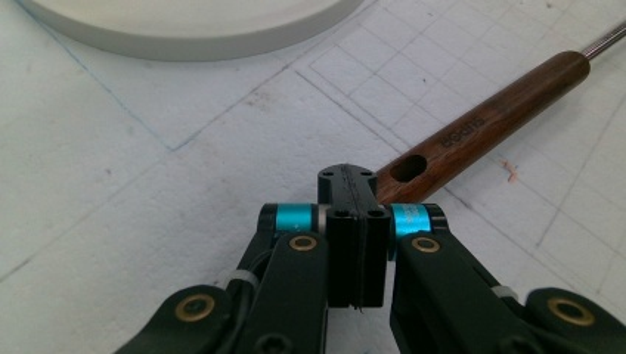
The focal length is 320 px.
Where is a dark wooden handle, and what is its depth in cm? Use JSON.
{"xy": [428, 165], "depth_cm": 11.7}
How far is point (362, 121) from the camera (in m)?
0.135
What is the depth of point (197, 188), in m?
0.117
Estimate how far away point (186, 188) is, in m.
0.117
